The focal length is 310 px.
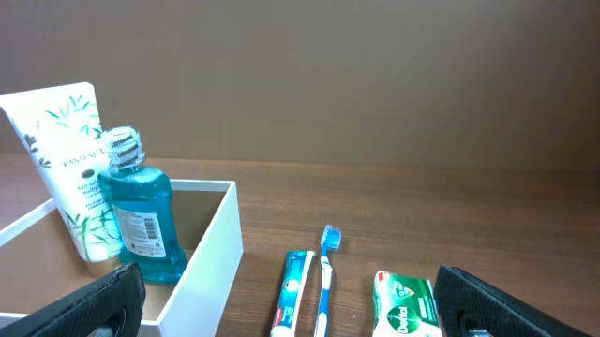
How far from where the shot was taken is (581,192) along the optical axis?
0.513 m

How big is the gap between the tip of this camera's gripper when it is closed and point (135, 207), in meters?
0.253

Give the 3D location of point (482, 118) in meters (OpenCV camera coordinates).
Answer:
(0.342, -0.091, 0.558)

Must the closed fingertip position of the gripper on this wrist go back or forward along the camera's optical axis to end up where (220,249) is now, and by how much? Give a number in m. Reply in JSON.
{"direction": "forward", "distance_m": 0.207}

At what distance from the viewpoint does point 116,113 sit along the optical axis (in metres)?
0.633

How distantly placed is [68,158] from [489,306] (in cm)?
34.7

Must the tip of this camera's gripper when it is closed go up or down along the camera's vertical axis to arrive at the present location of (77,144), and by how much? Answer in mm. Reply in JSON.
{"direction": "up", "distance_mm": 57}

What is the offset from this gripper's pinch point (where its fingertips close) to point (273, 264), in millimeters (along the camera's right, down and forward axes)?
(-29, 83, 273)

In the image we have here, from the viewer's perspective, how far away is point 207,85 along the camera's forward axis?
584mm

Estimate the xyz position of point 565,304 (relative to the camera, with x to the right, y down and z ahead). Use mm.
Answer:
(276, 142, 310)

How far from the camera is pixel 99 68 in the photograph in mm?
591

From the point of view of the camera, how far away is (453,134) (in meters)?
0.578

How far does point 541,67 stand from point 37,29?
0.907 metres

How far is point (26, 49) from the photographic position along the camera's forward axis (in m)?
0.589

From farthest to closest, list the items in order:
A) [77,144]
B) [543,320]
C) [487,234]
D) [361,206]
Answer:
1. [361,206]
2. [487,234]
3. [77,144]
4. [543,320]

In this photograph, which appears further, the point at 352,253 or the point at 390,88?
the point at 390,88

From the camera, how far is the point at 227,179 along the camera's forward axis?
0.576 metres

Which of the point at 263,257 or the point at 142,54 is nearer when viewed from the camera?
the point at 263,257

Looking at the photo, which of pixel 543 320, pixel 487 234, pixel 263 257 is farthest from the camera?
pixel 487 234

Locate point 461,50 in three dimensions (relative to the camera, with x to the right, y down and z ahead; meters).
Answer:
(0.278, -0.198, 0.509)

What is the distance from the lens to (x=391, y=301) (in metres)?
0.281

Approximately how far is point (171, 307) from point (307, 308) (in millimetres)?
152

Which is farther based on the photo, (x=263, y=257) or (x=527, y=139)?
(x=527, y=139)

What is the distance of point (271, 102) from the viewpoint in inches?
23.11

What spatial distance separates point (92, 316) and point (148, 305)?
286mm

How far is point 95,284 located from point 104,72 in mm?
650

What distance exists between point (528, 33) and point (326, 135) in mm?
371
